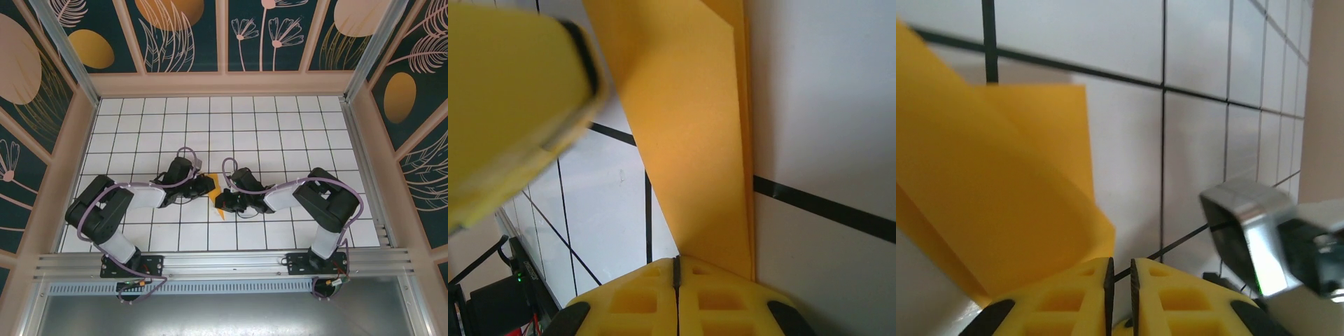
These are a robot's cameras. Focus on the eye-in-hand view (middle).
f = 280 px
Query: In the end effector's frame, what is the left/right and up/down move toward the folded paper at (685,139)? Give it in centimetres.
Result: right: 0.1 centimetres, up: 4.8 centimetres
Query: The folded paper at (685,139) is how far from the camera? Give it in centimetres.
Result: 7.0 centimetres
